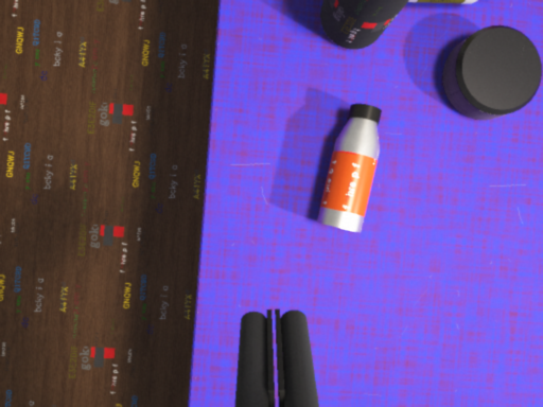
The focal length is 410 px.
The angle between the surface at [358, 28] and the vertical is 0°.
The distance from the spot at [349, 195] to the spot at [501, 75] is 18.5 centimeters.
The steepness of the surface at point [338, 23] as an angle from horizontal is 90°.
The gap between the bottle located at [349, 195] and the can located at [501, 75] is 7.5 centimeters.
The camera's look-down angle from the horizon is 86°.
